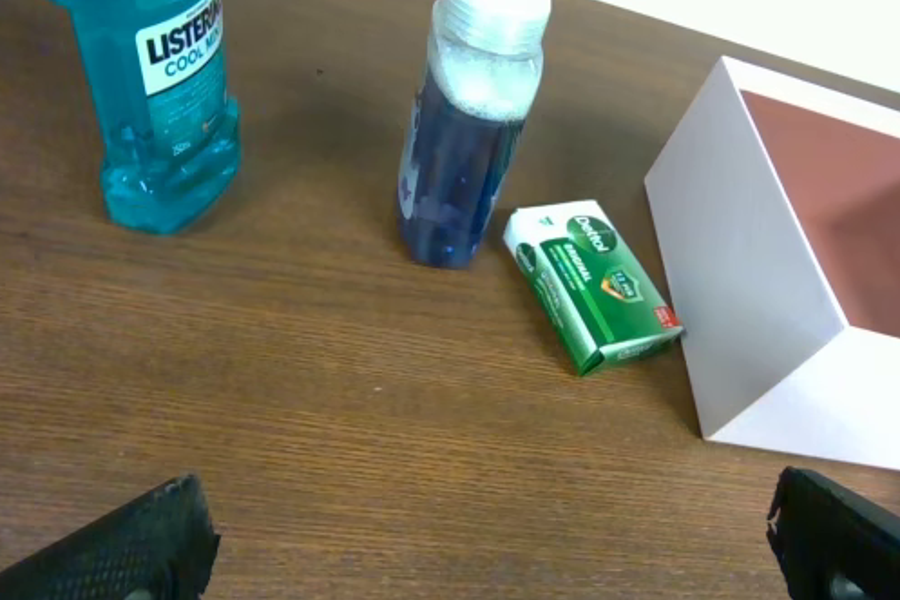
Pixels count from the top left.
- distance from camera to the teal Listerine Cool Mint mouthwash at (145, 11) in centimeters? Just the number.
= 18.7
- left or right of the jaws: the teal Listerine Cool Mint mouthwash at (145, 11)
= left
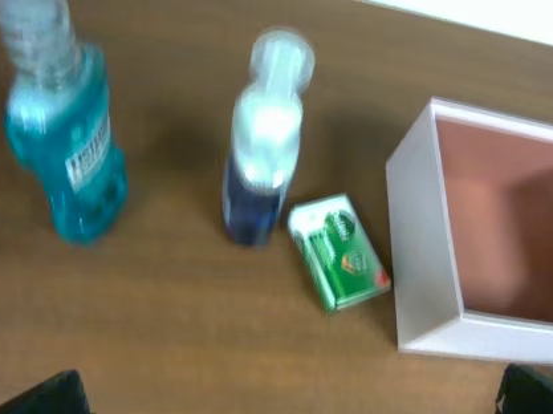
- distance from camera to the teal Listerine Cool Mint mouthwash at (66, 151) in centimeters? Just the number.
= 24.6
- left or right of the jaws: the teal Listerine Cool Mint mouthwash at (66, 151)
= left
